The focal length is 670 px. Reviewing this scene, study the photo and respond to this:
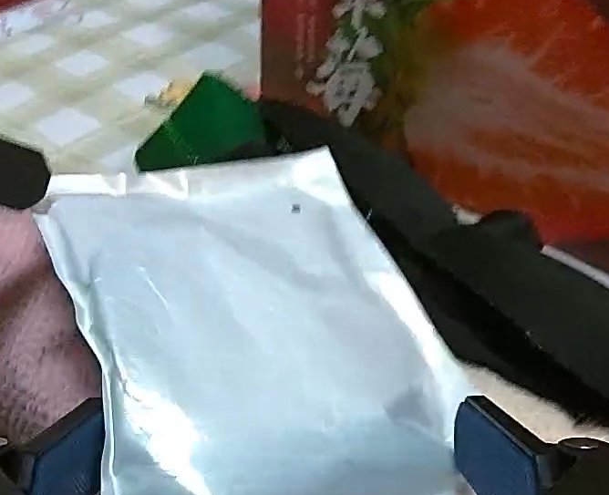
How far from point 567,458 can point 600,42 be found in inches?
7.60

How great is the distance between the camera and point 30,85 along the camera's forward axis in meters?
0.416

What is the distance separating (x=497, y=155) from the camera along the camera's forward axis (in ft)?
0.943

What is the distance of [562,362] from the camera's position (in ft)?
0.657

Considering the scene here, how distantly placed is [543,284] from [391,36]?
5.24 inches

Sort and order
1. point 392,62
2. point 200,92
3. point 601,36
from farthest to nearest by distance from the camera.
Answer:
point 392,62 → point 200,92 → point 601,36

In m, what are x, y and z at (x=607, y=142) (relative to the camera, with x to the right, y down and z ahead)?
(0.121, -0.042, 0.251)

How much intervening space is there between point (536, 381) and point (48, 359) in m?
0.161

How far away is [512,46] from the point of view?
10.13 inches

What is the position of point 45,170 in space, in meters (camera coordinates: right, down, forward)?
(-0.074, -0.022, 0.183)

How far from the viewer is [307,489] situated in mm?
125

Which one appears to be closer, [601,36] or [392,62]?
[601,36]

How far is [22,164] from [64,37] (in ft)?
1.152

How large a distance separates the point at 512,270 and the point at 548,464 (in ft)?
0.484

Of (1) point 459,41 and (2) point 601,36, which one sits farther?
(1) point 459,41

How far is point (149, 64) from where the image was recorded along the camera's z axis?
1.452 ft

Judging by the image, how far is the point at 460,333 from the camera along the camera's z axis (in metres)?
0.239

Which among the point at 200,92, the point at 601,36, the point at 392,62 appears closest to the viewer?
the point at 601,36

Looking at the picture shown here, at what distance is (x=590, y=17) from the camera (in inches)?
9.08

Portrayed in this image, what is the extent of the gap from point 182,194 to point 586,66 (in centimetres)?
16.3

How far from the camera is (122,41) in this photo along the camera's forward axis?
18.67 inches

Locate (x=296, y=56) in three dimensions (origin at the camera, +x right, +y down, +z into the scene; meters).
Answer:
(-0.004, -0.096, 0.334)
